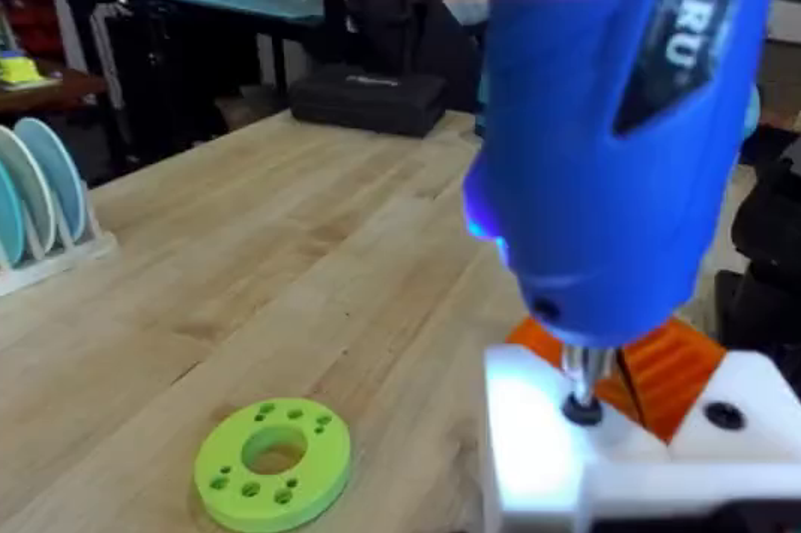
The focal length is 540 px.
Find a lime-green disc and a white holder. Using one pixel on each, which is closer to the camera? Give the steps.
Lime-green disc: at (254, 502), depth ~ 30.0 cm
White holder: at (42, 265), depth ~ 48.2 cm
Depths: 30.0 < 48.2
Closer: lime-green disc
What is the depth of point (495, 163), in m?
0.12
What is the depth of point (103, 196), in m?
0.62
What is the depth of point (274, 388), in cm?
39.6
